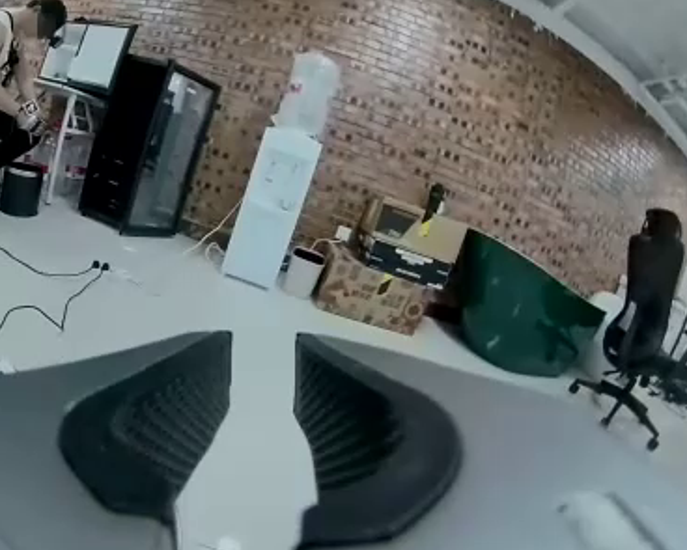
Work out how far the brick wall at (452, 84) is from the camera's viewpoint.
167cm.

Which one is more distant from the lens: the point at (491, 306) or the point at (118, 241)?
The point at (491, 306).

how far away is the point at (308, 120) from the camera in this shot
130cm.

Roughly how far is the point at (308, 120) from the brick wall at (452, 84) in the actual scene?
114cm.

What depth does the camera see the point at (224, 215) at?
175cm.

